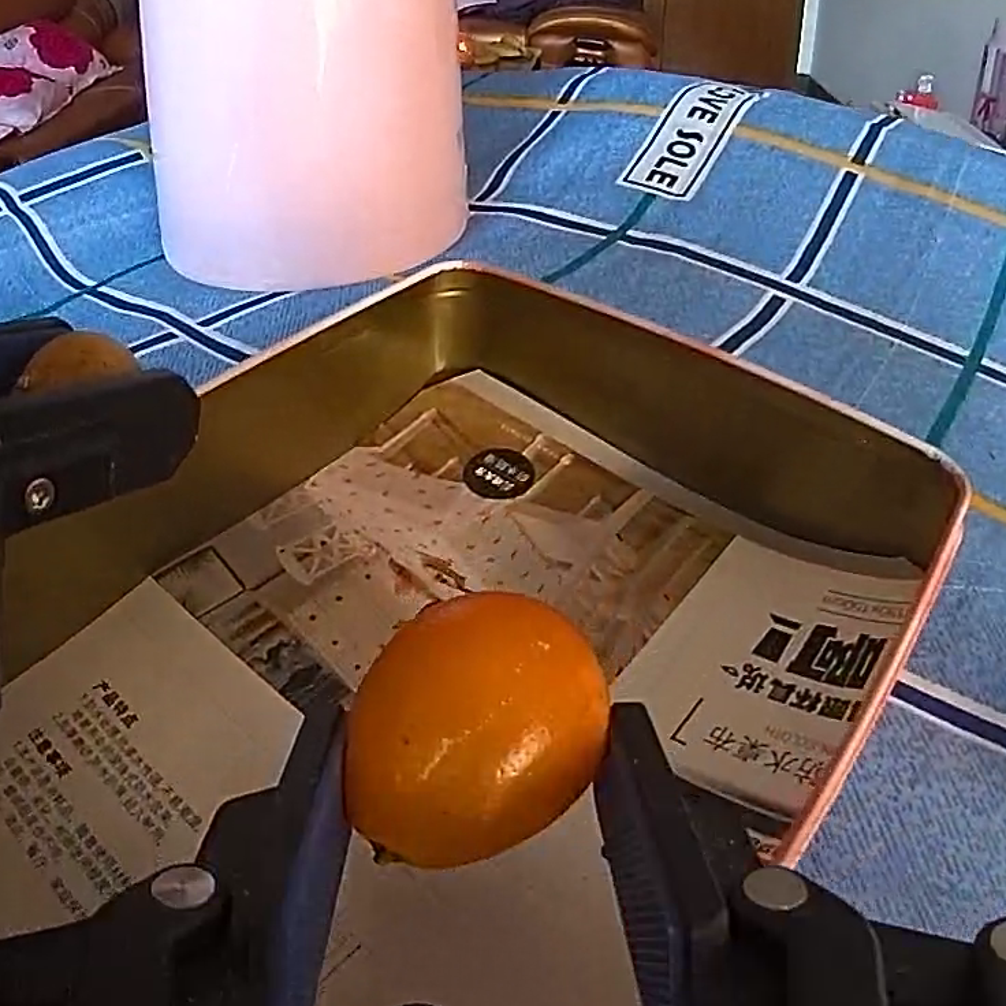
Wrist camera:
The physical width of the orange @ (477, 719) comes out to 0.034 meters.
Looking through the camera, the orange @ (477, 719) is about 0.102 meters away.
